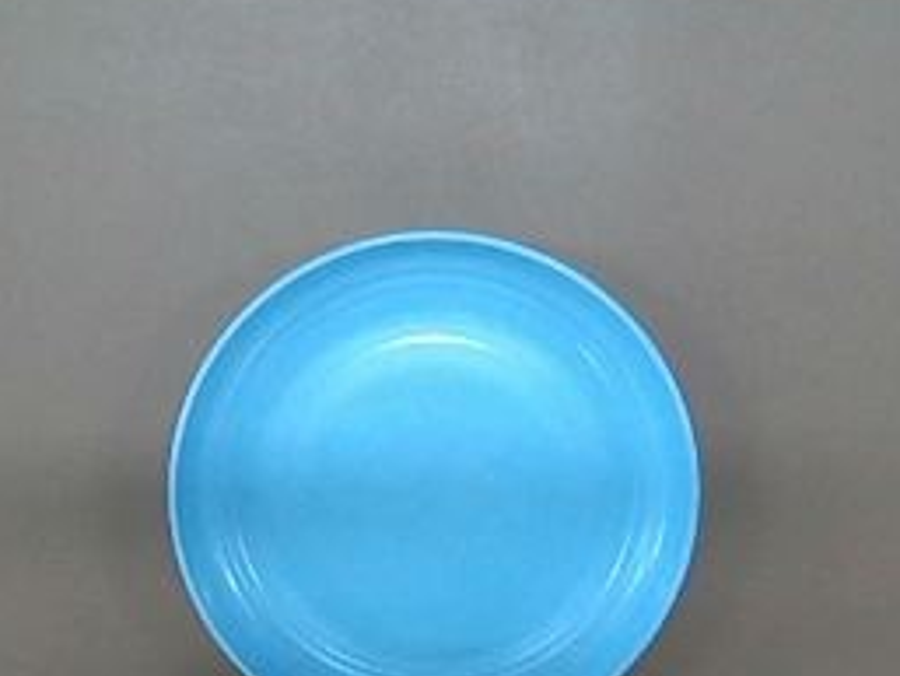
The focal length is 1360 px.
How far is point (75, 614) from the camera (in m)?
0.537
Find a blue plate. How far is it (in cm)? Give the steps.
Pixel: (435, 453)
Edges: (173, 490), (698, 490)
Span in pixels = 698 − 173 = 525 px
Actual span ≈ 19.6 cm
Depth = focal length × actual span / span in pixels = 1360 × 19.6 / 525 = 50.8 cm
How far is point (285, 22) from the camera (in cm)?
49.9
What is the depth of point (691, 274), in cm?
51.7
